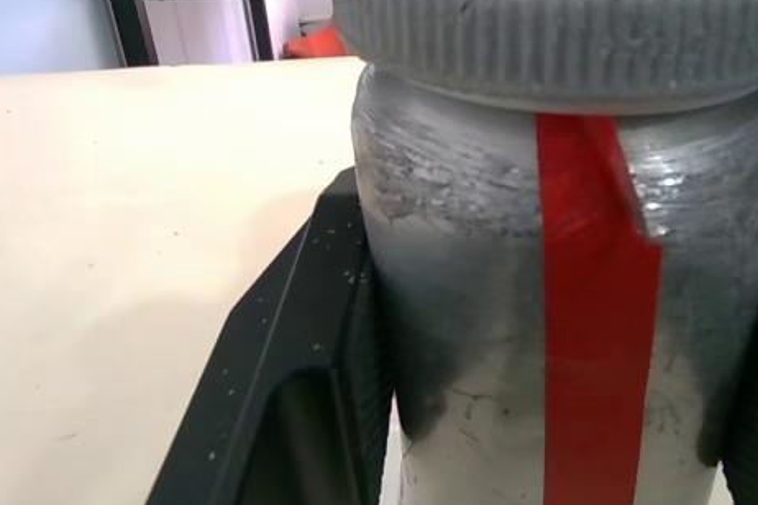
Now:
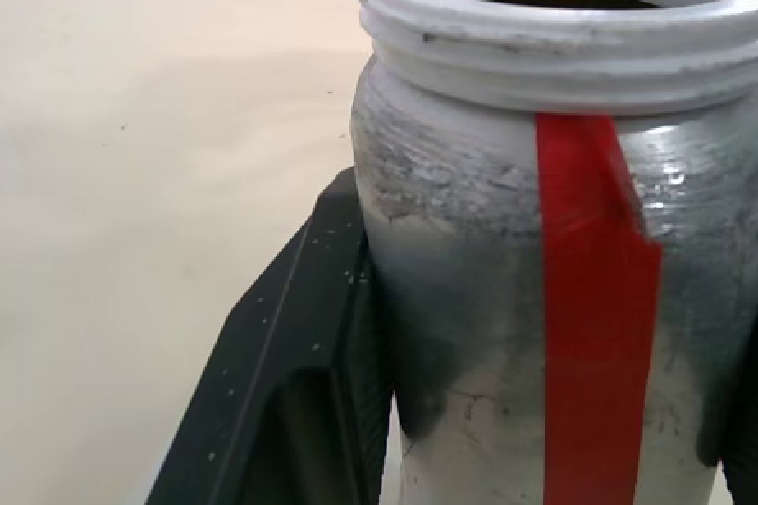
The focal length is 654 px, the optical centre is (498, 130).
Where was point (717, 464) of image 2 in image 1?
on the gripper
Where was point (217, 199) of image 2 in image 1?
hidden
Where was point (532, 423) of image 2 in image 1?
on the gripper
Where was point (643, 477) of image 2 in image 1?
on the gripper
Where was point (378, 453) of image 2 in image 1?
on the gripper
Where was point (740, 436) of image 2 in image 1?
on the gripper
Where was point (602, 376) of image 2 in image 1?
on the gripper
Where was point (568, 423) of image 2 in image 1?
on the gripper
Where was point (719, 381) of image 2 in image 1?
on the gripper
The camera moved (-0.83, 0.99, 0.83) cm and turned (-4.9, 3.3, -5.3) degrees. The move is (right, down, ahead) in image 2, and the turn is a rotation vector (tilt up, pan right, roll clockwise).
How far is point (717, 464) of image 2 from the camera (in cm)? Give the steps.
Match in image 1: it moves with the camera, so can't triangulate
Estimated depth ≈ 7.5 cm
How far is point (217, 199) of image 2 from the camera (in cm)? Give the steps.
Match in image 1: hidden, so can't triangulate
Estimated depth ≈ 32.0 cm
